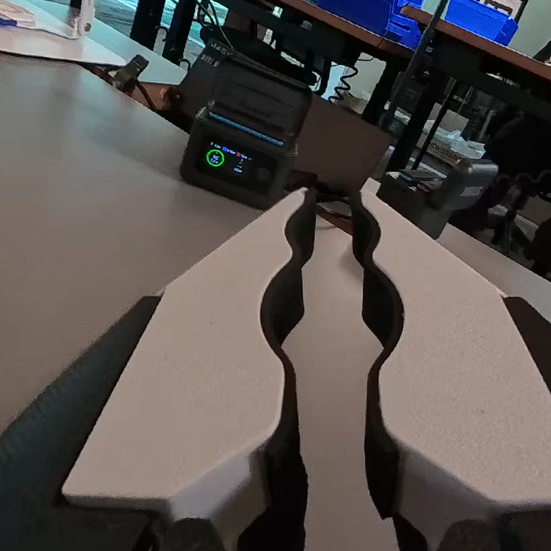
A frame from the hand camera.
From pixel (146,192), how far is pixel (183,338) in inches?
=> 11.4
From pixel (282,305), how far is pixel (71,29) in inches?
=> 25.7
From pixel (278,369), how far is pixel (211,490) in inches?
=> 0.8
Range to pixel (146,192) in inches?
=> 14.4
